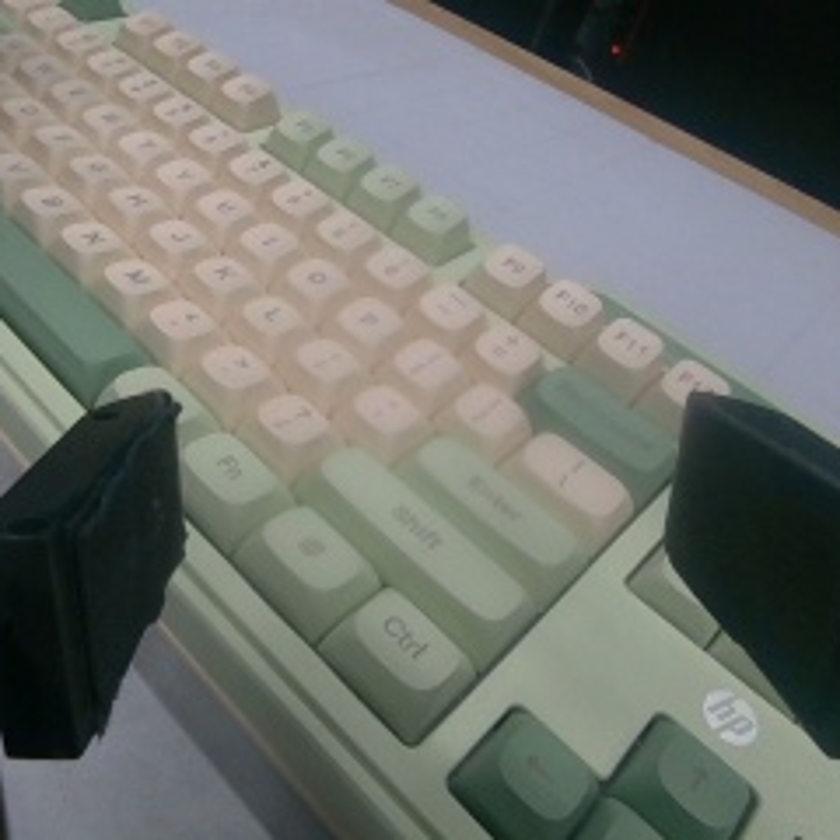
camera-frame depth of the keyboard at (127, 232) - 20 cm.
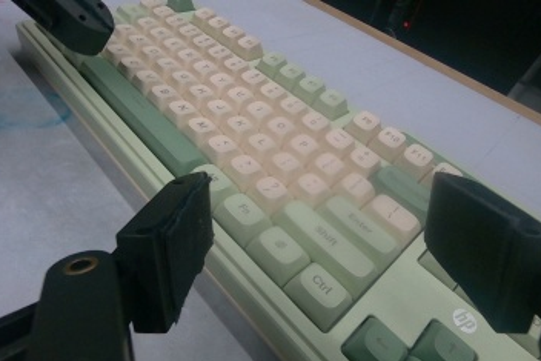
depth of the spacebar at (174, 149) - 16 cm.
